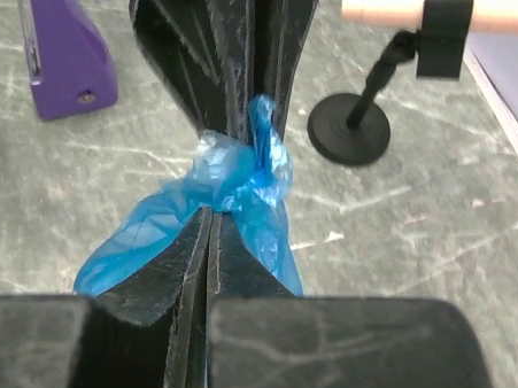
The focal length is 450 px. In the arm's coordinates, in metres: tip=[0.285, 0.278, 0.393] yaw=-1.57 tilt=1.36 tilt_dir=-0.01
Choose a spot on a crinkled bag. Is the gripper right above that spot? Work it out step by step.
Crinkled bag: pixel (237, 179)
Where the gripper would land: (203, 343)
Error right in the image ≈ 0.007 m
Error up in the image ≈ 0.008 m
Image right, in the arm's axes = (cos(yaw), sin(yaw)) = (cos(-1.57), sin(-1.57)) = (0.001, -1.000)
Image up, in the arm's axes = (-sin(yaw), cos(yaw)) = (1.000, 0.001)
Move = error right × image right + error up × image up = 0.007 × (0.001, -1.000) + 0.008 × (1.000, 0.001) = (0.008, -0.007) m
Goal = tip + move = (0.285, 0.278) + (0.008, -0.007) = (0.293, 0.271) m
Distance to move = √(0.008² + (-0.007)²) = 0.011 m
Lined up (within 0.02 m)? 0.011 < 0.02, so yes
